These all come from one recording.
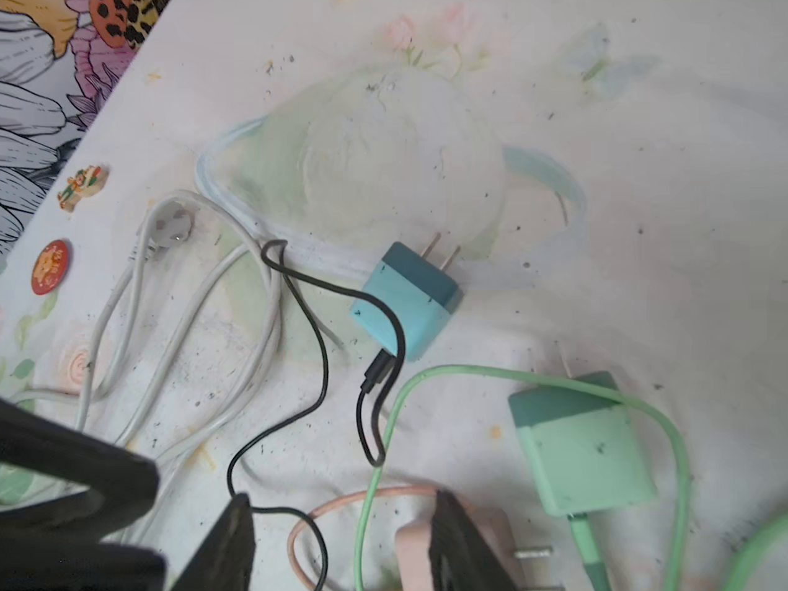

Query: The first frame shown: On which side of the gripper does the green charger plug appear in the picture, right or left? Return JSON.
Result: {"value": "right"}
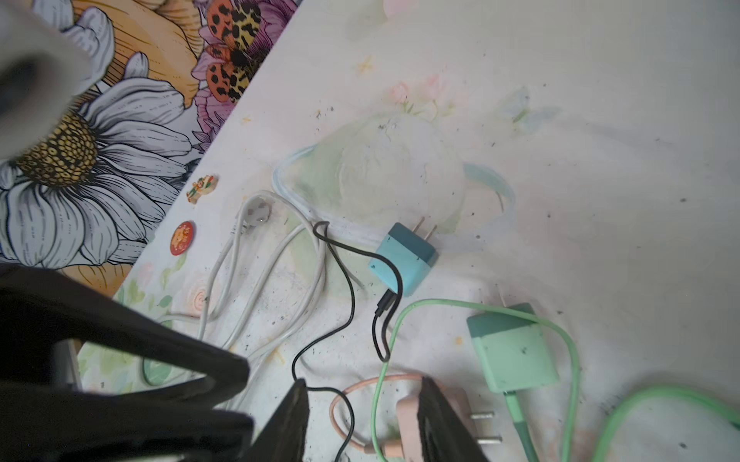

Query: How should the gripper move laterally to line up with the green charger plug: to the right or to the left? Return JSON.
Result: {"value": "right"}
